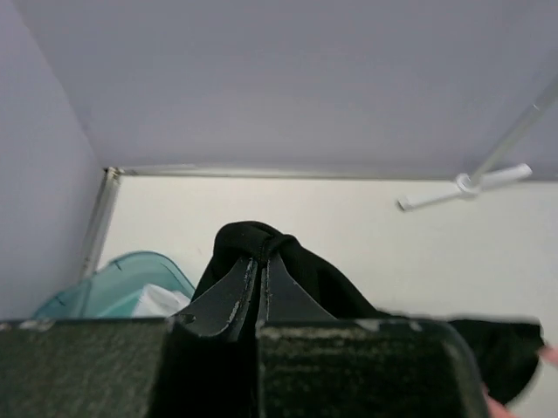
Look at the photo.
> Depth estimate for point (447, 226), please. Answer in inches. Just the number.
29.9
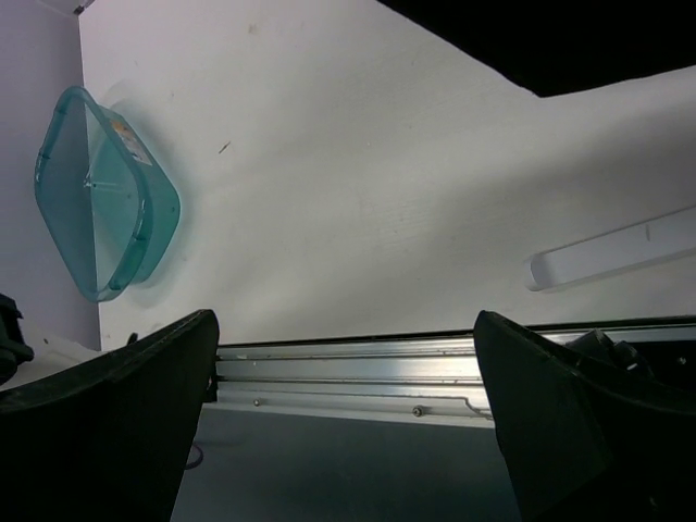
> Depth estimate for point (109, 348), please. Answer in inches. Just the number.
32.1
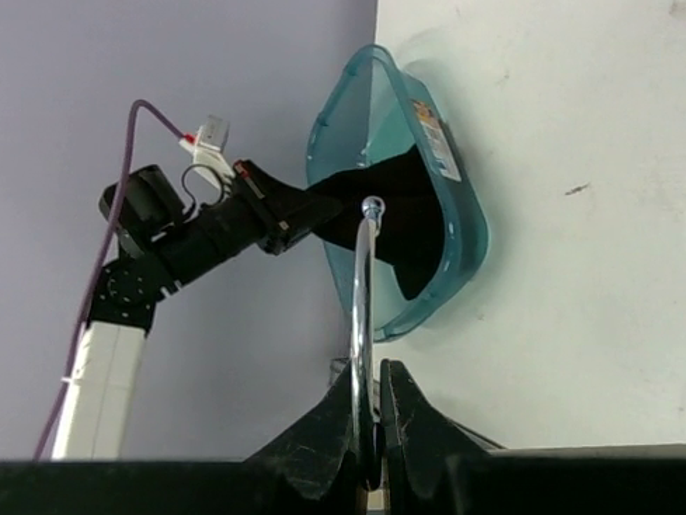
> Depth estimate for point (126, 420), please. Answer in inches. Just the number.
21.1
